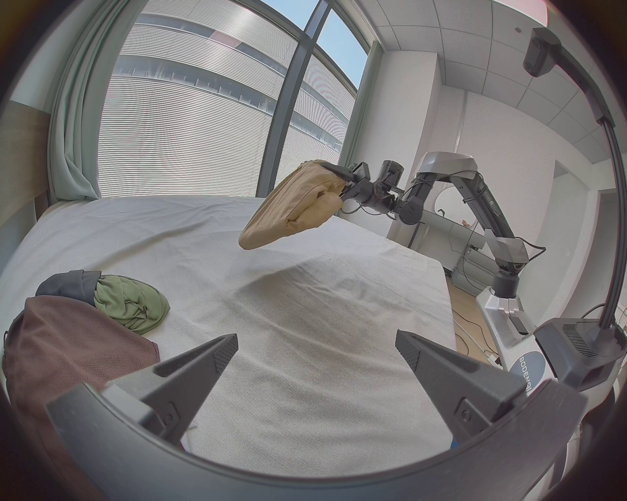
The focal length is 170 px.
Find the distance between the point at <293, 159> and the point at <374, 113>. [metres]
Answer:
1.28
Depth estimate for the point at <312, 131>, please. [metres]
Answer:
1.52
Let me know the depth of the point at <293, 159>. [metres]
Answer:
1.54
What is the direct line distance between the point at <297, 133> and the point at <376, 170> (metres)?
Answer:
1.04
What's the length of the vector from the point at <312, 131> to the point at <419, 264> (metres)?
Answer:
1.59
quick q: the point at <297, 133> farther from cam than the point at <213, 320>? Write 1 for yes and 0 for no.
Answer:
1
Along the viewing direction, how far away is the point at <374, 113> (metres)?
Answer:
1.70
